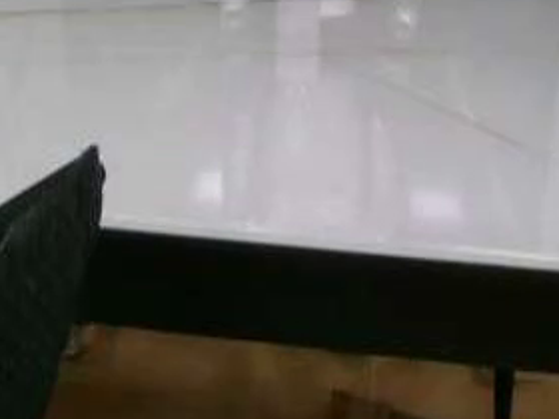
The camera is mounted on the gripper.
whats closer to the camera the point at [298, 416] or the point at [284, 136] point at [284, 136]
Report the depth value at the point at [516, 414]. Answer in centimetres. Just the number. 131.8
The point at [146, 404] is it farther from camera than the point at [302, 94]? Yep.
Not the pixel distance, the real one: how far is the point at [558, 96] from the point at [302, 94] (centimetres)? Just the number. 13.5
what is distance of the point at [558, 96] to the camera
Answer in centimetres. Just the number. 33.0
